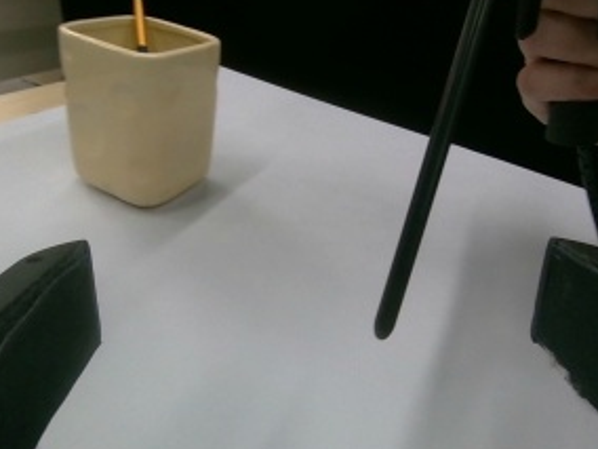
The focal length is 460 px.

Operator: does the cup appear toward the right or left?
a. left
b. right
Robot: a
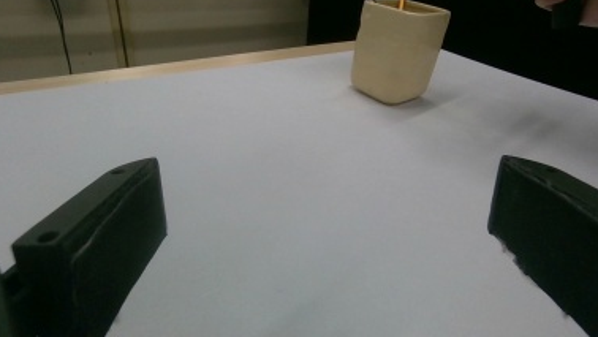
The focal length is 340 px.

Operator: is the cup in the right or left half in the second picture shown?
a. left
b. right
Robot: b
